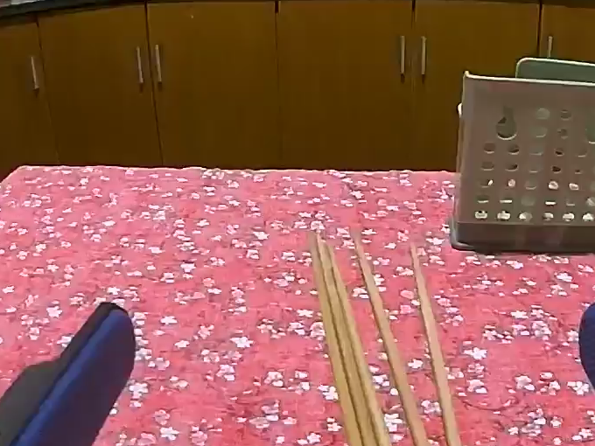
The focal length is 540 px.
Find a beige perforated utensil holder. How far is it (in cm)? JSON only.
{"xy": [543, 162], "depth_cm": 38.4}
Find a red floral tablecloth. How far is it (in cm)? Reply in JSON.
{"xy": [205, 289], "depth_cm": 36.8}
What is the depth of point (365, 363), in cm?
29.9
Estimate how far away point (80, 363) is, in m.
0.080
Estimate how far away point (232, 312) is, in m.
0.344
